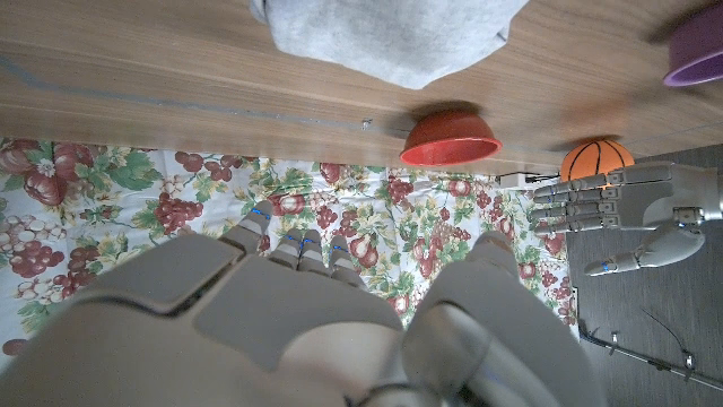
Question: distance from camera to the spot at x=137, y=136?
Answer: 474 millimetres

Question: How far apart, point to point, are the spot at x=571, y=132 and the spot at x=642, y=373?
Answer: 1903 millimetres

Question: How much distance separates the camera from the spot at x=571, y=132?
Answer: 495 millimetres

